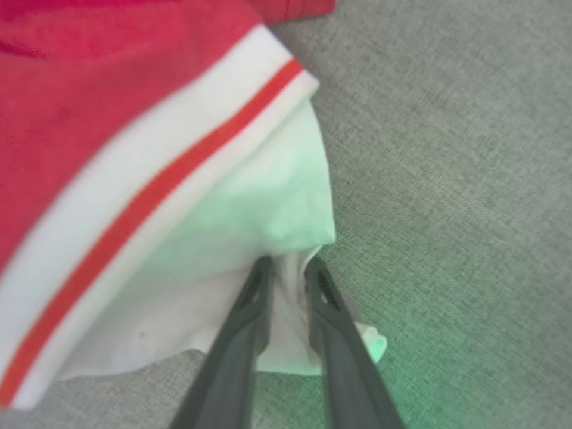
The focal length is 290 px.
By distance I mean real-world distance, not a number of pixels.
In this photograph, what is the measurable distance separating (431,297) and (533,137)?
0.222 ft

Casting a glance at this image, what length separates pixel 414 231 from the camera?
0.098 meters

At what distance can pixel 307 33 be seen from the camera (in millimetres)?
99

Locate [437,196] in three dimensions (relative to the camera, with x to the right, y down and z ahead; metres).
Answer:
(0.051, -0.006, 0.099)

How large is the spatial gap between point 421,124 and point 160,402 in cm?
12.7

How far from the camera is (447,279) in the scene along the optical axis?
0.098m

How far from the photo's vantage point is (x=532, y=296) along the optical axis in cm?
10.0

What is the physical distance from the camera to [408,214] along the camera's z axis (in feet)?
0.322

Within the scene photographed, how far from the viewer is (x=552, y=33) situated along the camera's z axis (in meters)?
0.105

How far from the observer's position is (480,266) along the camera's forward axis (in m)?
0.099

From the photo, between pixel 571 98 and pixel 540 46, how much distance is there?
2.2cm

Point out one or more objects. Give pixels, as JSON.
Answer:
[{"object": "gripped sleeve", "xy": [239, 238]}]

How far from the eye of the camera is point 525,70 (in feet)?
0.338

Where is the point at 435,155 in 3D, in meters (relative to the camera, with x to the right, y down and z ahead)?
(0.050, -0.020, 0.099)

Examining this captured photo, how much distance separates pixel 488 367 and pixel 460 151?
2.92 inches
